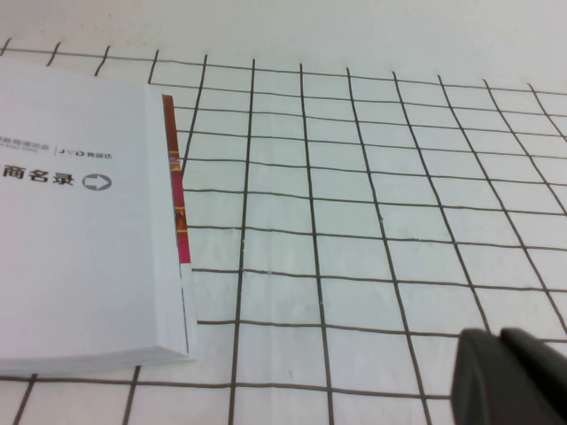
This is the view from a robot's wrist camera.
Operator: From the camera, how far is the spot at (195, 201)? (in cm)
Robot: 37.4 cm.
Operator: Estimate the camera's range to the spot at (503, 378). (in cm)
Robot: 9.2 cm.
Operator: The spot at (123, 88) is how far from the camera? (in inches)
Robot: 18.4 in.
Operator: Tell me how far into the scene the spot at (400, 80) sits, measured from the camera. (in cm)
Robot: 55.0 cm.
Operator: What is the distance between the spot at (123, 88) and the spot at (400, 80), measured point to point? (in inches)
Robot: 10.7 in.
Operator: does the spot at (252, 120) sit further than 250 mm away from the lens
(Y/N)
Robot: Y.
